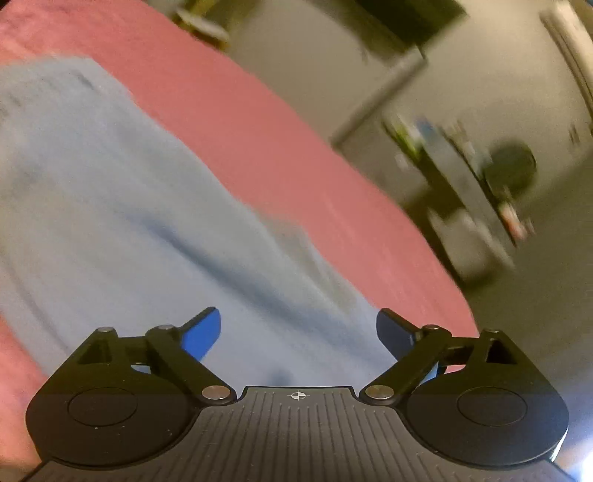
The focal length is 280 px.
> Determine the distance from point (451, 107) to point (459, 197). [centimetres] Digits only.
66.2
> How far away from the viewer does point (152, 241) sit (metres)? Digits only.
0.207
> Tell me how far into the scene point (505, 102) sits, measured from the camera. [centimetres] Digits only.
133.8
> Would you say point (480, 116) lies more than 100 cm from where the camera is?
yes
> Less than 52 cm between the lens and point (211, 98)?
yes
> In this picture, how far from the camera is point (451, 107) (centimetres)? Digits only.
150.4
